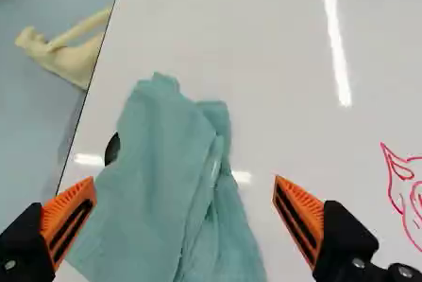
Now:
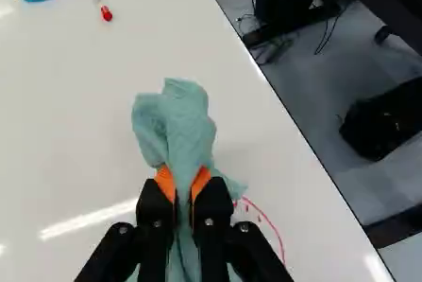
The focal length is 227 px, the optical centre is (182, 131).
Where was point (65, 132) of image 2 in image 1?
[273, 34]
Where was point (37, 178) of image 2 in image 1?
[238, 66]
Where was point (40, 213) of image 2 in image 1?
[239, 98]
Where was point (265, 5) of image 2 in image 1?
hidden
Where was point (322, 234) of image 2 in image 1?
out of view
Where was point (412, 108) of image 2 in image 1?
out of view
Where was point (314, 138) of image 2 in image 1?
hidden
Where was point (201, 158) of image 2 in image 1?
moved
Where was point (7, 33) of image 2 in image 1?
out of view
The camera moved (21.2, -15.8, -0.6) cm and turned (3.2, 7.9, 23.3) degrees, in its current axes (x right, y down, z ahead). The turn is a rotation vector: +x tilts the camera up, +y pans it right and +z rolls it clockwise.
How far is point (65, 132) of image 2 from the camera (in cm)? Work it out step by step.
Match in image 1: (273, 34)
Lens distortion: small
With the camera's turn undone = (273, 34) rotated by (-3.2, -7.9, -23.3) degrees = (197, 31)
Shift in x = 197 - 65 = 132 px
Pixels from centre = 197 - 182 = 15 px
Depth = (focal length * move right - pixels from centre * move ahead) / shift = (227 * 21.2 - 15 * (-0.6)) / 132 = (4812.4 - (-9)) / 132 = 4821.4 / 132 = 36.5 cm
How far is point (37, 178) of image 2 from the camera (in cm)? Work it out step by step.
Match in image 1: (238, 66)
Lens distortion: small
With the camera's turn undone = (238, 66) rotated by (-3.2, -7.9, -23.3) degrees = (179, 70)
Shift in x = 179 - 37 = 142 px
Pixels from centre = 179 - 182 = -3 px
Depth = (focal length * move right - pixels from centre * move ahead) / shift = (227 * 21.2 - (-3) * (-0.6)) / 142 = (4812.4 - 1.8) / 142 = 4810.6 / 142 = 33.9 cm
